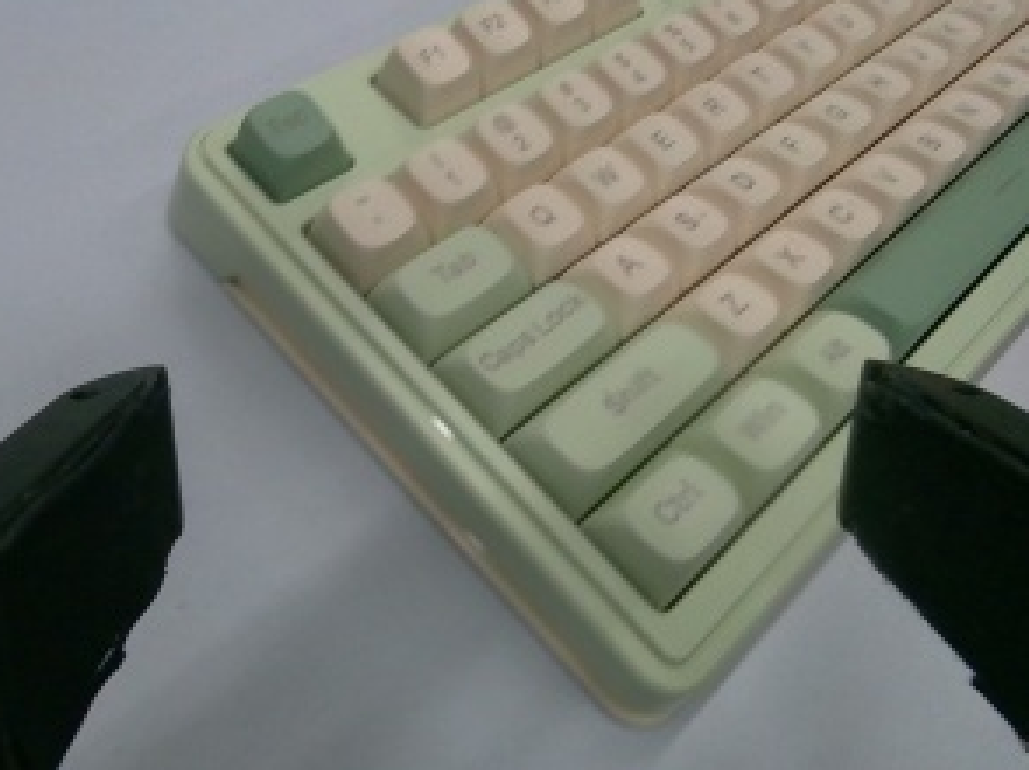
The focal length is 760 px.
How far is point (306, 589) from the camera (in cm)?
13.9
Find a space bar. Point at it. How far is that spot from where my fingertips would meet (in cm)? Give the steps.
Where the fingertips would meet: at (495, 404), depth ≈ 11.4 cm
Space bar: at (901, 292), depth ≈ 15.0 cm
Forward = object depth - fingertip depth = 15.0 - 11.4 = 3.6 cm
Right of the fingertips ≈ 8.4 cm
Down from the fingertips ≈ -2.0 cm
Total distance = √(forward² + right² + down²) = √(3.6² + 8.4² + (-2.0)²) = 9.4 cm
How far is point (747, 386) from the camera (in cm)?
13.5
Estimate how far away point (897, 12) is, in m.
0.202
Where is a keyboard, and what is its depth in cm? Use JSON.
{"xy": [736, 166], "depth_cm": 16.4}
